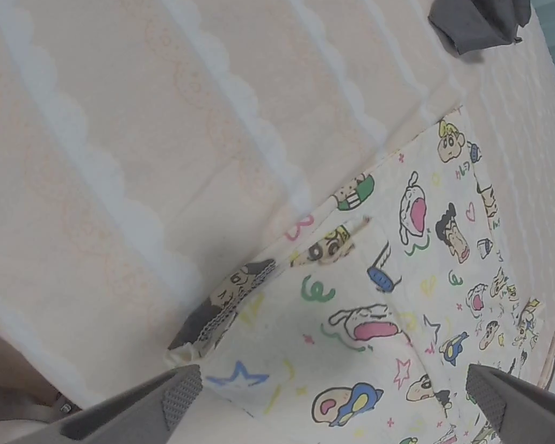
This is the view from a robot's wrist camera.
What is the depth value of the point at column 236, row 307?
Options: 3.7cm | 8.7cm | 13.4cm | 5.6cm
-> 13.4cm
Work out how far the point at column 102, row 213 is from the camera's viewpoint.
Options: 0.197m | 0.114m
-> 0.114m
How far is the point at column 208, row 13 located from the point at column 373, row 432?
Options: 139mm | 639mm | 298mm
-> 298mm
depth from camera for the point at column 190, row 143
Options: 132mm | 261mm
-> 132mm
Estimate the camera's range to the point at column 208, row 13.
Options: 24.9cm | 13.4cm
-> 13.4cm
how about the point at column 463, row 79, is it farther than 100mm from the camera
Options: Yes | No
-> Yes
